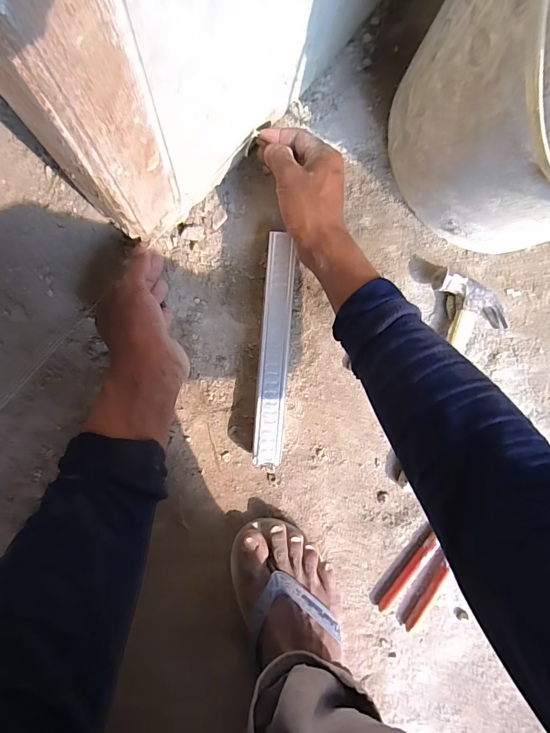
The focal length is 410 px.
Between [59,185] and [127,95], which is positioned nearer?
[127,95]

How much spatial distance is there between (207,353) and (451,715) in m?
0.53

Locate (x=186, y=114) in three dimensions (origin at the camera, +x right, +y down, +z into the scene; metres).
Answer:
(-0.064, -0.181, 0.292)

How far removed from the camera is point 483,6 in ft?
0.98

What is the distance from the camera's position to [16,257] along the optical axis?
0.42 m

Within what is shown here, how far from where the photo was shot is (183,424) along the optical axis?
1.522ft

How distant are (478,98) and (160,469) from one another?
1.255ft

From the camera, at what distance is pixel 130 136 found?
0.25m

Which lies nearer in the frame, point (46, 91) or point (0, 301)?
point (46, 91)

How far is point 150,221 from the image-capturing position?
0.36 metres

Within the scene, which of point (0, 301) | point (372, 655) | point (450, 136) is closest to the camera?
point (450, 136)

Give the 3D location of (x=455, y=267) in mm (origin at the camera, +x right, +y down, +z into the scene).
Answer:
(222, -122, 500)

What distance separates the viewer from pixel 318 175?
1.232 feet

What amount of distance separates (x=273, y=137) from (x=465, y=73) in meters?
0.18

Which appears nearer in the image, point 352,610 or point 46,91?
point 46,91

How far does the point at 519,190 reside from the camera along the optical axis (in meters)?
0.36

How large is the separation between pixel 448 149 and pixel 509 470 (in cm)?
29.7

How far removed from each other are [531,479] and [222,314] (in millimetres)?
333

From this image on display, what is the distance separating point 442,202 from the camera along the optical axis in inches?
17.17

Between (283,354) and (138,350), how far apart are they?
172 millimetres

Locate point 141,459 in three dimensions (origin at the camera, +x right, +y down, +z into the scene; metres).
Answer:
(-0.094, 0.066, 0.286)

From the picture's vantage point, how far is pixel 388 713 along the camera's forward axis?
1.600ft

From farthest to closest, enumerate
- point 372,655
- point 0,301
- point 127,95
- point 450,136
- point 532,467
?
point 372,655
point 0,301
point 450,136
point 532,467
point 127,95
